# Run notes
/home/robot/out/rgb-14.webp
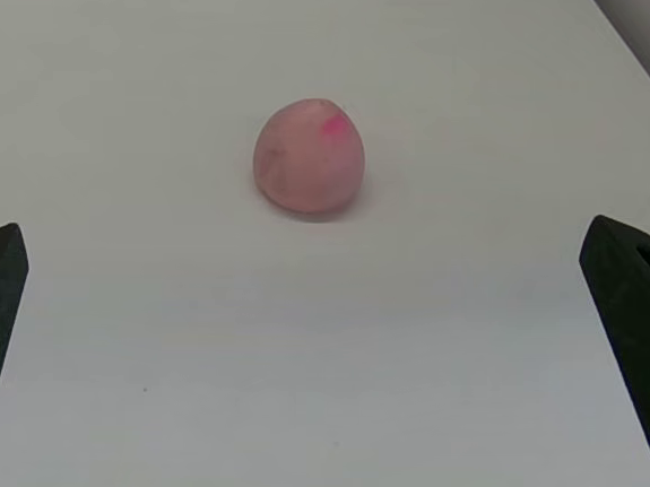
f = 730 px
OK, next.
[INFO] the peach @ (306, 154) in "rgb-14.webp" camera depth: 37.5 centimeters
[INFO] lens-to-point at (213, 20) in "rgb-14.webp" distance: 57.0 centimeters
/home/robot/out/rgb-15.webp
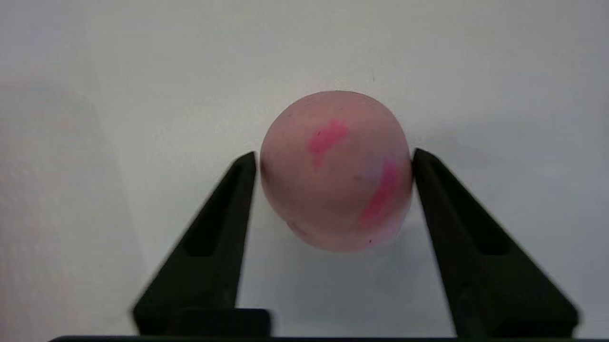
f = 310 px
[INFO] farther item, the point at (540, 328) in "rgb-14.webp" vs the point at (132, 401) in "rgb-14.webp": The point at (540, 328) in "rgb-14.webp"
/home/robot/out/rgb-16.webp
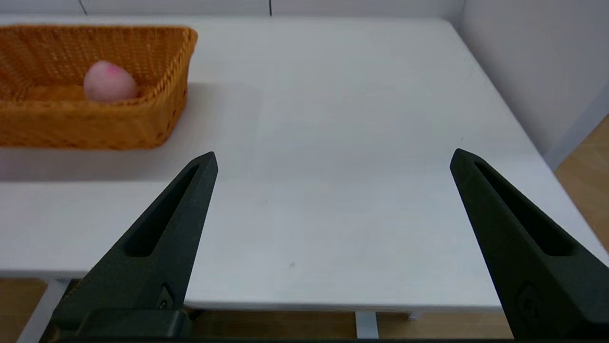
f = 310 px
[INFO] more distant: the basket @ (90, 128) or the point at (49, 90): The point at (49, 90)
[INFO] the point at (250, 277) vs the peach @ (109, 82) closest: The point at (250, 277)
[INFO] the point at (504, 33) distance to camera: 47.4 centimeters
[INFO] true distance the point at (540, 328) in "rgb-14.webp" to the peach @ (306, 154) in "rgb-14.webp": 14.0 centimeters
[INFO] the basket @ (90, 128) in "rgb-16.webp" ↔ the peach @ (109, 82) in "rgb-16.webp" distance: 9.1 centimeters
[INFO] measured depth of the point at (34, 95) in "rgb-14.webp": 47.0 centimeters
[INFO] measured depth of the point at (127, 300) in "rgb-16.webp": 6.5 centimeters
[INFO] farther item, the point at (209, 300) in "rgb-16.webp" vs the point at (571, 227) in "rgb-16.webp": The point at (571, 227) in "rgb-16.webp"
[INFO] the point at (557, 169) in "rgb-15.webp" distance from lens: 15.7 centimeters
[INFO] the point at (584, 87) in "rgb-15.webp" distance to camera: 15.5 centimeters
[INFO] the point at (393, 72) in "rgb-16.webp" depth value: 48.4 centimeters
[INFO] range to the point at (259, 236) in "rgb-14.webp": 37.7 centimeters
